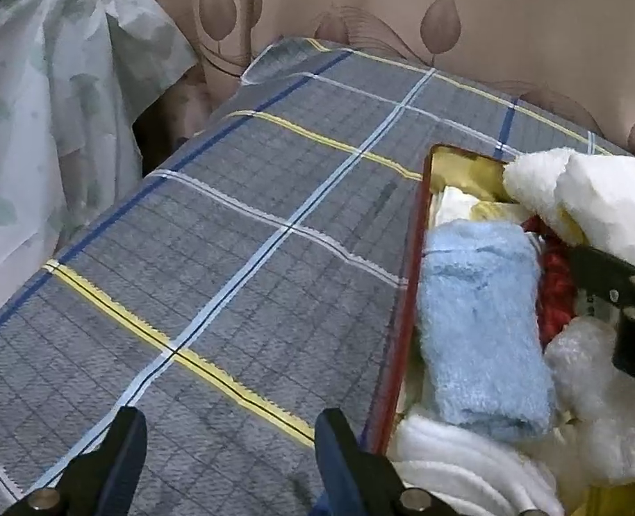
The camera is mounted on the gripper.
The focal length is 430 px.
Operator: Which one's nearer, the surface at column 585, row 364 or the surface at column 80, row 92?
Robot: Comparing the surface at column 585, row 364 and the surface at column 80, row 92, the smaller distance from the camera belongs to the surface at column 585, row 364.
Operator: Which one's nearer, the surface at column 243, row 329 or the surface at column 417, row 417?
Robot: Comparing the surface at column 243, row 329 and the surface at column 417, row 417, the smaller distance from the camera belongs to the surface at column 417, row 417.
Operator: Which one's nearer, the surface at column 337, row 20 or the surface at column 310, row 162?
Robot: Comparing the surface at column 337, row 20 and the surface at column 310, row 162, the smaller distance from the camera belongs to the surface at column 310, row 162.
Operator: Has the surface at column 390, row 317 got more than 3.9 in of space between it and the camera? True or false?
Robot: true
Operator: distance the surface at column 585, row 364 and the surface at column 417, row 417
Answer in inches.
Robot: A string stretched from the surface at column 585, row 364 to the surface at column 417, row 417 would measure 3.2 in.
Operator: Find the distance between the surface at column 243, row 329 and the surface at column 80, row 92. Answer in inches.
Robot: The surface at column 243, row 329 and the surface at column 80, row 92 are 23.1 in apart.
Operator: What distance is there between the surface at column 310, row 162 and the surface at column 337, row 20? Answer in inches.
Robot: The surface at column 337, row 20 lies at a distance from the surface at column 310, row 162 of about 12.6 in.
